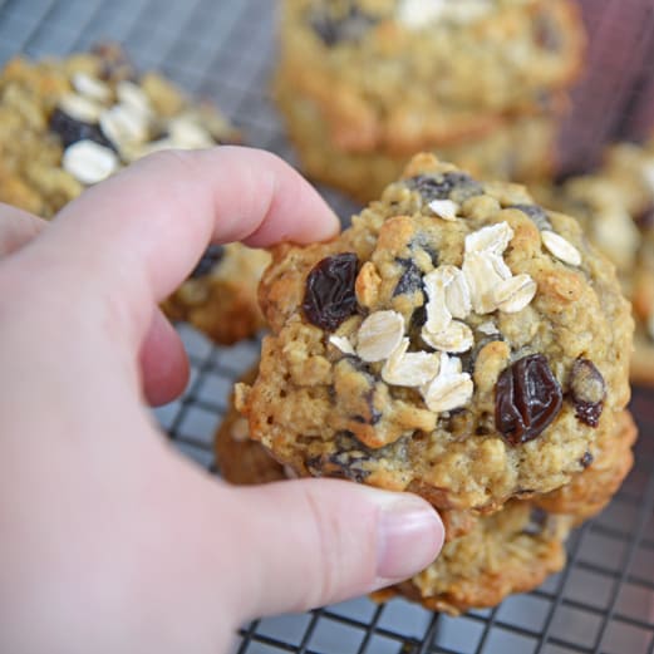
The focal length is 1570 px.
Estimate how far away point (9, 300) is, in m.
0.212
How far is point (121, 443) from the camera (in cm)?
20.7
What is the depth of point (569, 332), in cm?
25.9
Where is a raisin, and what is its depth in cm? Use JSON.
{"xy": [526, 399], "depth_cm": 25.2}
